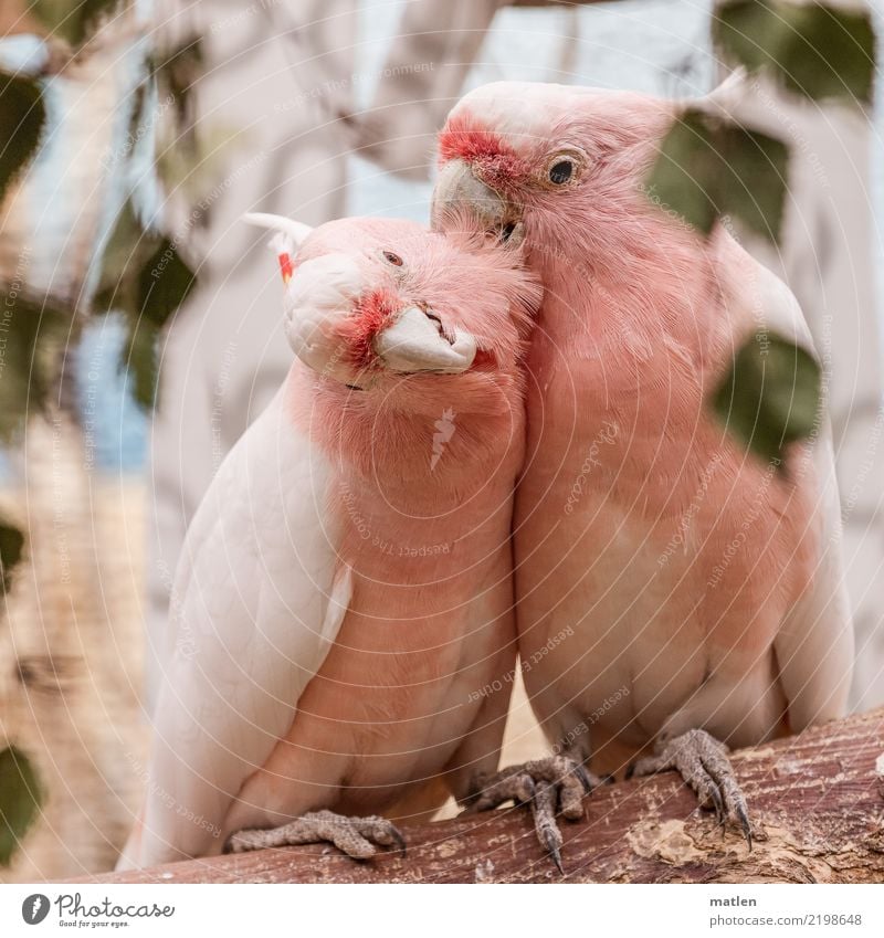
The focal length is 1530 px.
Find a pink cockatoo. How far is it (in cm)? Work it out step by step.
Position in the image: (644, 459)
Endpoints: (561, 88), (749, 840)
Apparent span = √((749 − 561)² + (840 − 88)²) = 775 px
Actual span ≈ 25.0 cm
Depth = focal length × actual span / apparent span = 1530 × 25.0 / 775 = 49.4 cm
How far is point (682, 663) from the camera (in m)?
0.51
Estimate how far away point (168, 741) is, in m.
0.52
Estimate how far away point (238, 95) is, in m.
0.49
